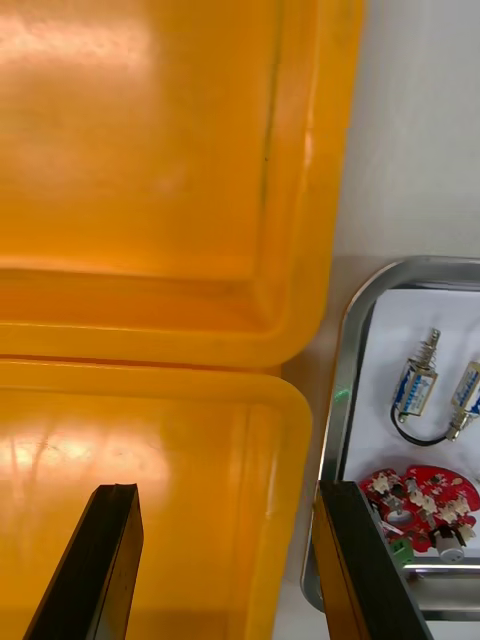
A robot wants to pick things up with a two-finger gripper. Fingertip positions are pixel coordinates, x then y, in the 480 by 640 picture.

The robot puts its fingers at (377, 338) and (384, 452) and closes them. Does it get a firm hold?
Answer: No

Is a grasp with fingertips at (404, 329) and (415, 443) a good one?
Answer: Yes

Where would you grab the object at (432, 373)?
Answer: [[385, 376], [435, 393]]

